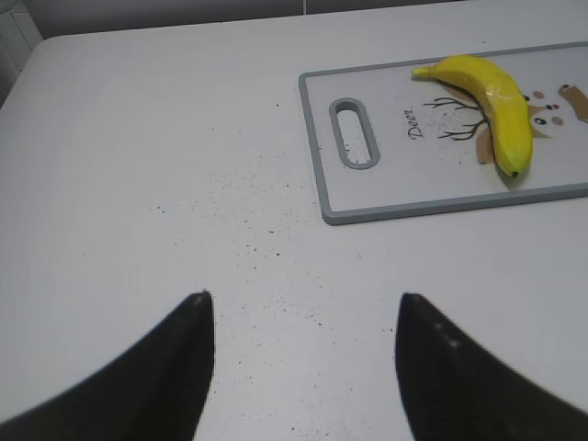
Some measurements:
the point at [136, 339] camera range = 4 in
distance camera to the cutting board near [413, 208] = 16 in
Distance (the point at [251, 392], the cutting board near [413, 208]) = 8 in
